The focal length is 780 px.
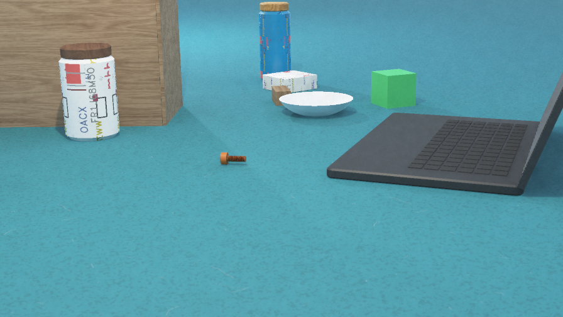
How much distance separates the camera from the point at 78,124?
1.098 meters

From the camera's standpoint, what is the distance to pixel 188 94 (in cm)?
143.9

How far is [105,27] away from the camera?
3.798 feet

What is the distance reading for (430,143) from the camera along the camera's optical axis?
1.010 meters

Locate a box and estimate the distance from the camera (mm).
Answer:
(291, 80), 1431 mm

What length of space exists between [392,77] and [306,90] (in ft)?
0.741

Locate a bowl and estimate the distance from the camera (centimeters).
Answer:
(316,100), 130.5 centimeters

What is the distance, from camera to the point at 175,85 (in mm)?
1277

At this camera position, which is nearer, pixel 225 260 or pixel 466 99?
pixel 225 260

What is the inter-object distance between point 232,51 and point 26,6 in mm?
890

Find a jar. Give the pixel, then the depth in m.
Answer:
(274, 38), 1.521 m

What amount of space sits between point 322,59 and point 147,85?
2.411 feet

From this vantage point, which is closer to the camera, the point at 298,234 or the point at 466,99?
the point at 298,234

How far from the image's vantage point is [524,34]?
7.332 ft

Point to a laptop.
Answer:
(451,151)

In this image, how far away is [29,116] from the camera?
1199 millimetres

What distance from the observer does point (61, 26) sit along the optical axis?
116.0 cm

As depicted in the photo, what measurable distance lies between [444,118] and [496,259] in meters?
0.504

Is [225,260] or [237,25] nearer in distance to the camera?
[225,260]

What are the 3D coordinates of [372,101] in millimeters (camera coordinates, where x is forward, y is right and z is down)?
(1330, 154, -96)

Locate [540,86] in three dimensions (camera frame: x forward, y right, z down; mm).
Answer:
(1456, 480, -134)
